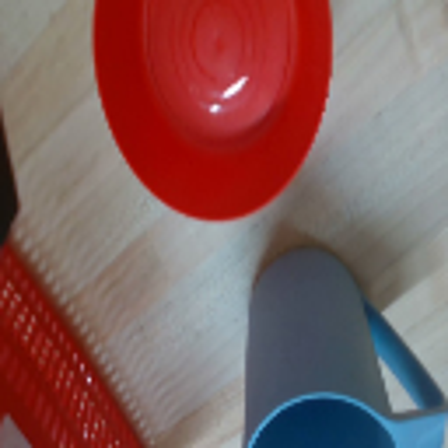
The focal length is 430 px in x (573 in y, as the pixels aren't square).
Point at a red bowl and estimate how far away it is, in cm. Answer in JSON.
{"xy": [215, 106], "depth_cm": 25.2}
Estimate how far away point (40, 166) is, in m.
0.272
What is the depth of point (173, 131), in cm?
25.1
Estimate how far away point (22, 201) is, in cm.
28.1
